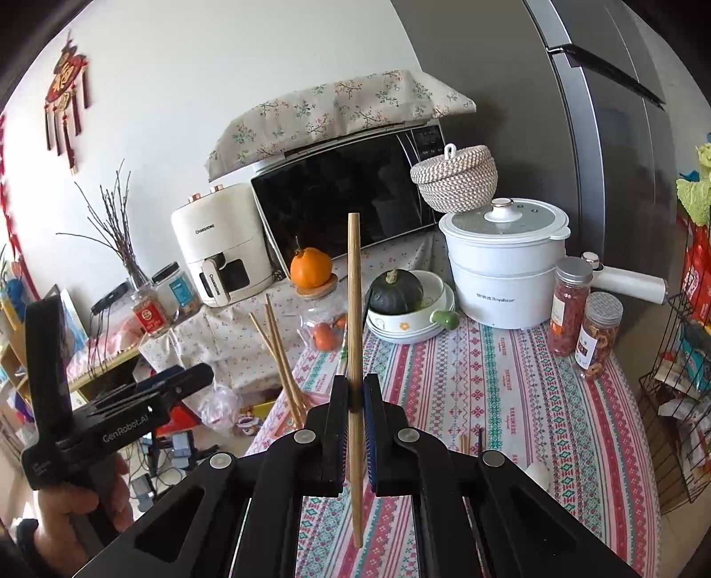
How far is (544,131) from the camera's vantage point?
385mm

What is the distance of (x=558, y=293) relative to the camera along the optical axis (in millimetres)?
304

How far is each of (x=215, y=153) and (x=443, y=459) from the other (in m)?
0.564

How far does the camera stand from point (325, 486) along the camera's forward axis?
0.064 m

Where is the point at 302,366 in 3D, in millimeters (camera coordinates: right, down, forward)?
(-107, 104, 521)

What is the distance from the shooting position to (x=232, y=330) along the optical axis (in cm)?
66.4

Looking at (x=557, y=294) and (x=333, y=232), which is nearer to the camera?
(x=557, y=294)

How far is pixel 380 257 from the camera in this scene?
2.207ft

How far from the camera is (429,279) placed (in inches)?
19.97

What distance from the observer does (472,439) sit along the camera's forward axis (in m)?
0.299

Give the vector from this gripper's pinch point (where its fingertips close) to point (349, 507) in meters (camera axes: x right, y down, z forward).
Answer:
(-0.011, 0.198, 0.141)

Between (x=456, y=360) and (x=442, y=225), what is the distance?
0.746 feet

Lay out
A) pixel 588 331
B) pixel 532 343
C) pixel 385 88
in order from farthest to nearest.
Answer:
pixel 385 88
pixel 532 343
pixel 588 331

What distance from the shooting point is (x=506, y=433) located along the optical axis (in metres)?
0.286

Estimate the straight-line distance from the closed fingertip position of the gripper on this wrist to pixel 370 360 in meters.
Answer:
0.356

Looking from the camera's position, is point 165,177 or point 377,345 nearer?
point 377,345

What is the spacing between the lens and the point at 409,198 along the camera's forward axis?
584 mm

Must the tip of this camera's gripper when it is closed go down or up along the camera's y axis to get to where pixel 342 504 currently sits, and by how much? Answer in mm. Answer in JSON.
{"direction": "down", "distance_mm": 198}

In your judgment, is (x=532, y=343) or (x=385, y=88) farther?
(x=385, y=88)

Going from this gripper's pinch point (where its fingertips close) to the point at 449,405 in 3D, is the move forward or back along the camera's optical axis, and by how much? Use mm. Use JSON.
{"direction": "forward", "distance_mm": 226}

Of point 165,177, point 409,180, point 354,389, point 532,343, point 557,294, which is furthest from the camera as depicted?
point 165,177

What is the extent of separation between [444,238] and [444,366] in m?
0.411

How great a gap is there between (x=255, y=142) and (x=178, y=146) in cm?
48.3

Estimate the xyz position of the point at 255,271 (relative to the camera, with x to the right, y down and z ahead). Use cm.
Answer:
(-25.6, -10.4, 65.4)

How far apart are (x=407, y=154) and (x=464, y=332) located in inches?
15.22

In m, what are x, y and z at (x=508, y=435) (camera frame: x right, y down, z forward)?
(0.190, 0.154, 0.282)

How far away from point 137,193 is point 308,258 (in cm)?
76.1
